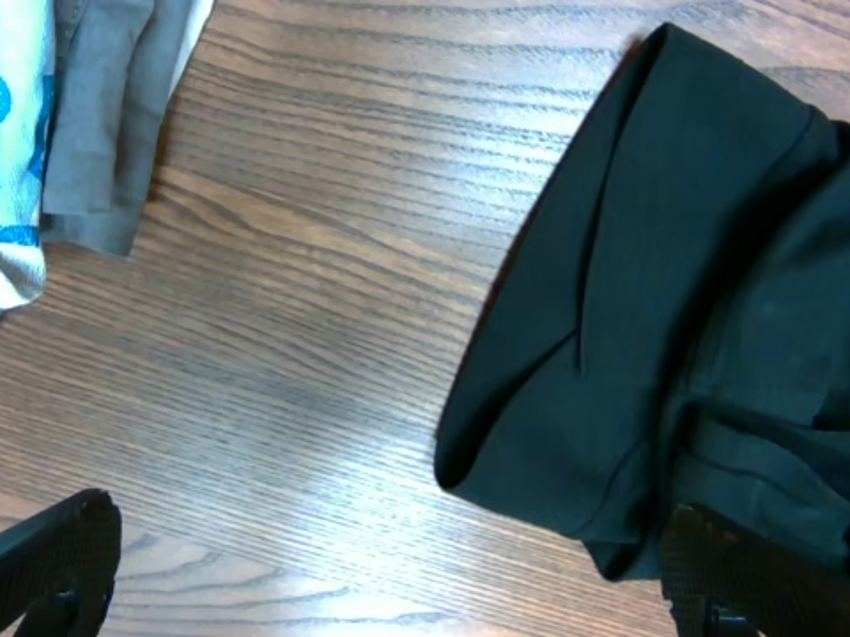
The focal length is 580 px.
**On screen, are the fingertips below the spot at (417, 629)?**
No.

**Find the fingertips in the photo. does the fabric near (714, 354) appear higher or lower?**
Higher.

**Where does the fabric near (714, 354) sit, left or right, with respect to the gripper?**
Right.

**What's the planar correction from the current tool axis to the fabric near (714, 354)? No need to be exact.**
13 centimetres to the right / 4 centimetres down.

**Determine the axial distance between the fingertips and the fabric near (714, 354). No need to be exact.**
13 centimetres.

